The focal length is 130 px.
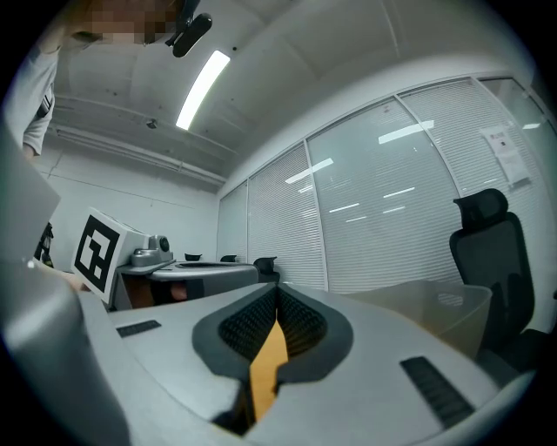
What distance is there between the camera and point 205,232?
8.118ft

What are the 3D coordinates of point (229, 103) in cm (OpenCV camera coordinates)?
(-89.1, -205.6, 179.4)

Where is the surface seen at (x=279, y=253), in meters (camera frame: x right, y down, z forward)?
(0.002, 0.352, 1.331)

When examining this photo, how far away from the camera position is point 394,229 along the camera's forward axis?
2.315 ft

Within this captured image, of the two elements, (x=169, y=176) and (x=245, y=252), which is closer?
(x=245, y=252)

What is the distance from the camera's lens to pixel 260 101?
1.86m

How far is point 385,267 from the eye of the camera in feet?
2.29

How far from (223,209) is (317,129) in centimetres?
211.7

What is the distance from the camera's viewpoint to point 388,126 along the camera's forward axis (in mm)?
775

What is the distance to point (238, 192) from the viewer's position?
2201mm

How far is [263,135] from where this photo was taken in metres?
2.03

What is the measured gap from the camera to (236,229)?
1.99 metres

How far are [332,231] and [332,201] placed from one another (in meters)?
0.25

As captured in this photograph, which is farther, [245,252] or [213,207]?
[213,207]

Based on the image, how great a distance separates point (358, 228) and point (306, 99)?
74.44 inches

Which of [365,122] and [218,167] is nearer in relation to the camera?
[365,122]

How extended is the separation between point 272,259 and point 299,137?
143.1cm

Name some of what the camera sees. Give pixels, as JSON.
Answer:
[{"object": "basket", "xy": [435, 306]}]
